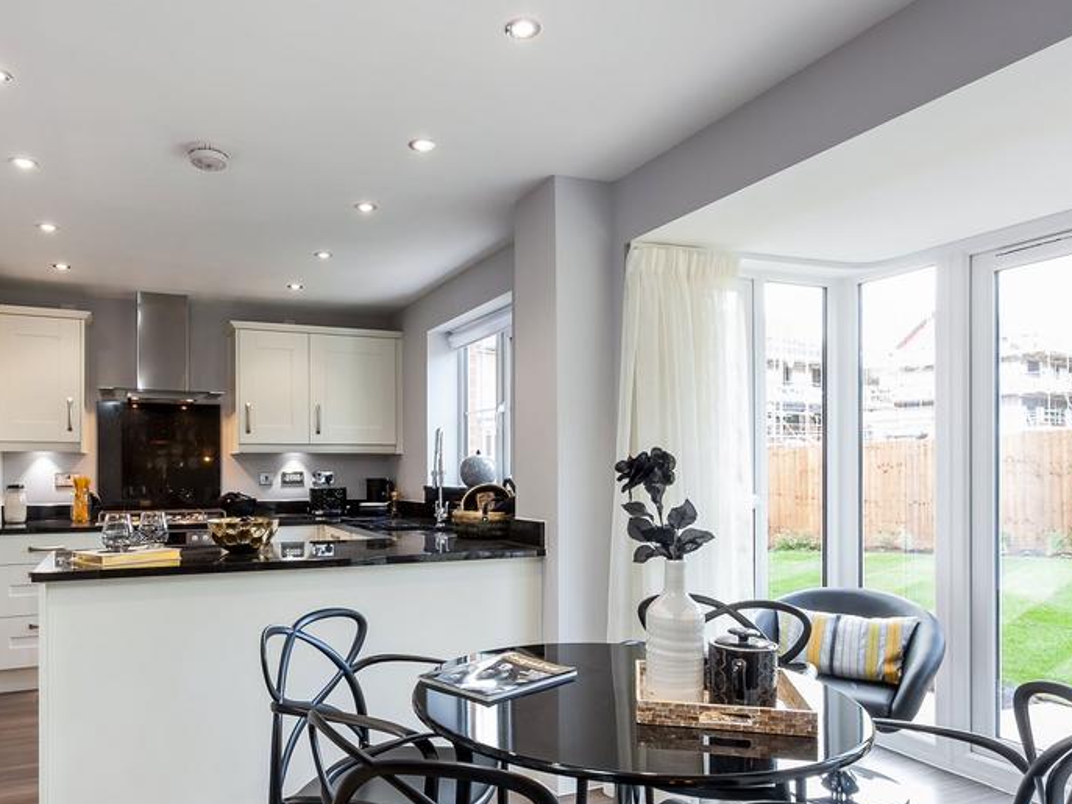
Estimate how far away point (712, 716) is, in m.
1.494
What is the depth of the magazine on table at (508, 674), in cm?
182.9
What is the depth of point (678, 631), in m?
1.623
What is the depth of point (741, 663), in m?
1.569
